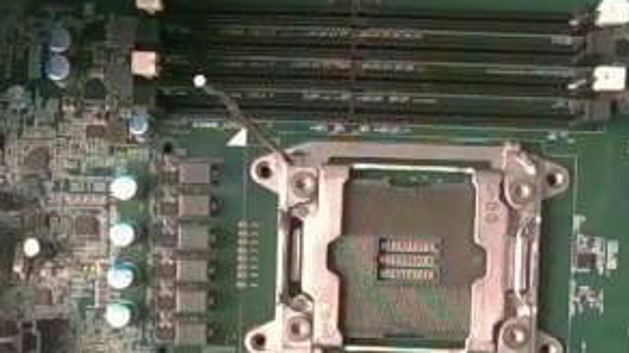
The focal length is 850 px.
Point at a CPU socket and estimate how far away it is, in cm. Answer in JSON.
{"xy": [406, 276], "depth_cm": 27.8}
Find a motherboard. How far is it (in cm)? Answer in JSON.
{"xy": [358, 263], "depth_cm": 27.8}
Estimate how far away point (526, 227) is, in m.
0.275
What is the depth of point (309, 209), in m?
0.278
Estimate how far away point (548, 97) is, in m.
0.276
